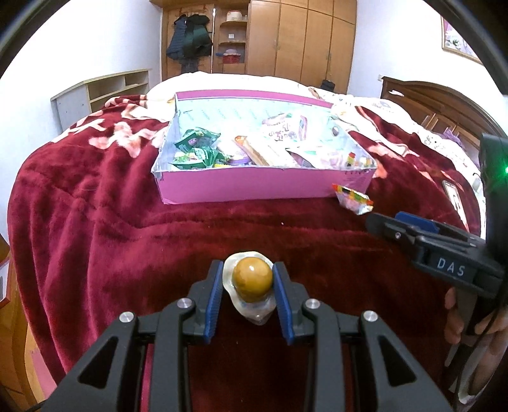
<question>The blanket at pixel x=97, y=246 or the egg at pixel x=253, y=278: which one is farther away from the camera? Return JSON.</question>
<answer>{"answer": "blanket"}</answer>
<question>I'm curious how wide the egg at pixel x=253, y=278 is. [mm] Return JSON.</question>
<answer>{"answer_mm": 24}</answer>
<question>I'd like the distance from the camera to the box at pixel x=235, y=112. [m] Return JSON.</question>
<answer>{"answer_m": 0.289}</answer>
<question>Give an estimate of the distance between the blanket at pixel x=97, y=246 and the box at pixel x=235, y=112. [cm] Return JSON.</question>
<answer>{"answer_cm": 27.7}</answer>
